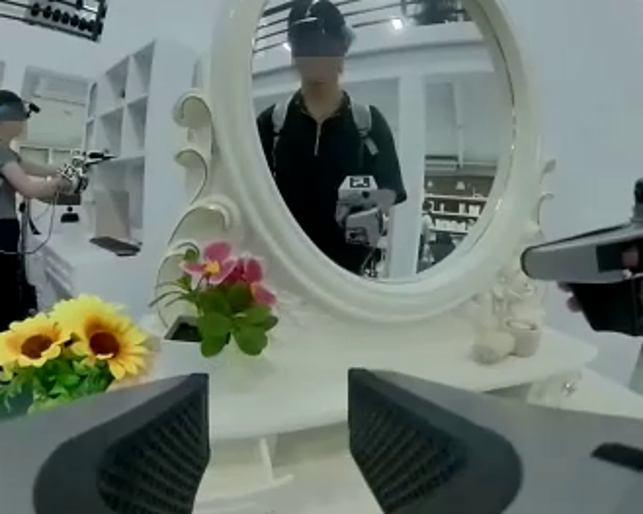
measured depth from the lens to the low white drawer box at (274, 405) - 288 millimeters.
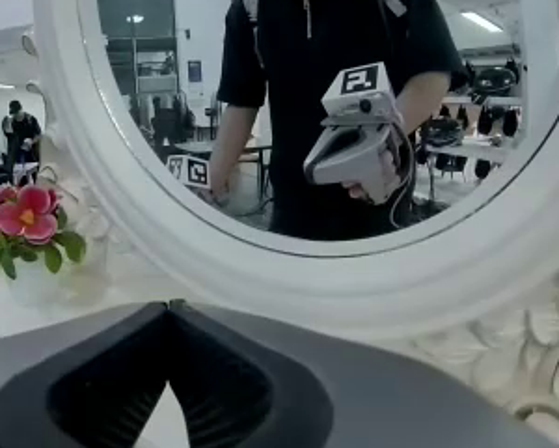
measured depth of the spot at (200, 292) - 230 millimeters.
